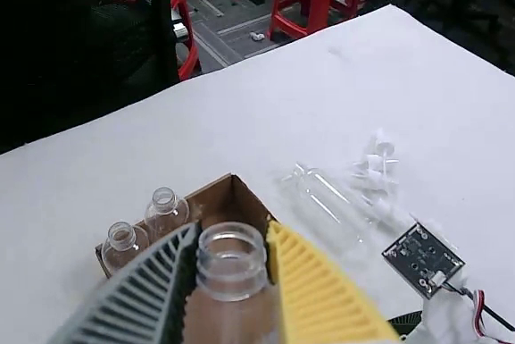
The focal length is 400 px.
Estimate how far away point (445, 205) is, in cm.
47.4
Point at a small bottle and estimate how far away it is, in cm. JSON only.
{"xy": [128, 239], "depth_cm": 32.0}
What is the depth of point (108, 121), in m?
0.54
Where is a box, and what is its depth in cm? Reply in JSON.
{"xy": [227, 199], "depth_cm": 44.5}
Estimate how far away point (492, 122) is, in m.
0.57
